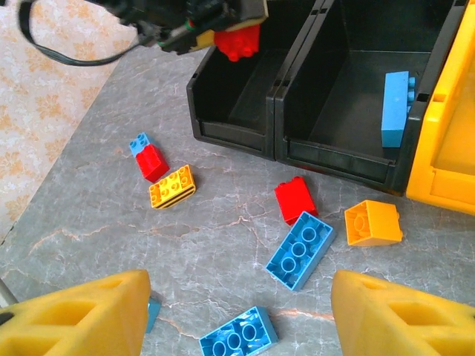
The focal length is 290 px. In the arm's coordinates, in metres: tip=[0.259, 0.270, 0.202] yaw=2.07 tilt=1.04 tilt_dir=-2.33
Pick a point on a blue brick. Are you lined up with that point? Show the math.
Blue brick: at (309, 239)
Spot straight below the gripper: (346, 315)
Offset right in the picture: about -0.021 m
Offset up in the picture: about 0.065 m
Picture right, in the arm's axes = (cos(yaw), sin(yaw)) = (cos(2.07), sin(2.07)) = (-0.479, 0.878)
Picture up, in the arm's axes = (-sin(yaw), cos(yaw)) = (-0.878, -0.479)
Move = offset right * picture right + offset up * picture up = -0.021 * (-0.479, 0.878) + 0.065 * (-0.878, -0.479) = (-0.047, -0.050) m
New position = tip + move = (0.259, 0.270) + (-0.047, -0.050) = (0.212, 0.220) m
Distance to move = sqrt((-0.047)^2 + (-0.050)^2) = 0.069 m
Lined up (within 0.02 m)? 0.069 >= 0.02, so no
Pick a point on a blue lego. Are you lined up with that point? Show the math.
Blue lego: at (399, 84)
Spot straight below the gripper: (346, 315)
Offset right in the picture: about 0.085 m
Offset up in the picture: about 0.186 m
Picture right, in the arm's axes = (cos(yaw), sin(yaw)) = (cos(2.07), sin(2.07)) = (-0.479, 0.878)
Picture up, in the arm's axes = (-sin(yaw), cos(yaw)) = (-0.878, -0.479)
Move = offset right * picture right + offset up * picture up = 0.085 * (-0.479, 0.878) + 0.186 * (-0.878, -0.479) = (-0.204, -0.014) m
New position = tip + move = (0.259, 0.270) + (-0.204, -0.014) = (0.055, 0.256) m
Distance to move = sqrt((-0.204)^2 + (-0.014)^2) = 0.204 m
Lined up (within 0.02 m)? 0.204 >= 0.02, so no
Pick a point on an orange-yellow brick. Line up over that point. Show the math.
Orange-yellow brick: at (172, 189)
Spot straight below the gripper: (346, 315)
Offset right in the picture: about -0.177 m
Offset up in the picture: about 0.144 m
Picture right, in the arm's axes = (cos(yaw), sin(yaw)) = (cos(2.07), sin(2.07)) = (-0.479, 0.878)
Picture up, in the arm's axes = (-sin(yaw), cos(yaw)) = (-0.878, -0.479)
Move = offset right * picture right + offset up * picture up = -0.177 * (-0.479, 0.878) + 0.144 * (-0.878, -0.479) = (-0.042, -0.224) m
New position = tip + move = (0.259, 0.270) + (-0.042, -0.224) = (0.217, 0.046) m
Distance to move = sqrt((-0.042)^2 + (-0.224)^2) = 0.228 m
Lined up to begin with (within 0.02 m)? 0.228 >= 0.02, so no
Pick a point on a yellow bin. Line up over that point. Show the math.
Yellow bin: at (442, 173)
Spot straight below the gripper: (346, 315)
Offset right in the picture: about 0.089 m
Offset up in the picture: about 0.087 m
Picture right, in the arm's axes = (cos(yaw), sin(yaw)) = (cos(2.07), sin(2.07)) = (-0.479, 0.878)
Picture up, in the arm's axes = (-sin(yaw), cos(yaw)) = (-0.878, -0.479)
Move = offset right * picture right + offset up * picture up = 0.089 * (-0.479, 0.878) + 0.087 * (-0.878, -0.479) = (-0.119, 0.036) m
New position = tip + move = (0.259, 0.270) + (-0.119, 0.036) = (0.140, 0.306) m
Distance to move = sqrt((-0.119)^2 + 0.036^2) = 0.124 m
Lined up to begin with (within 0.02 m)? 0.124 >= 0.02, so no
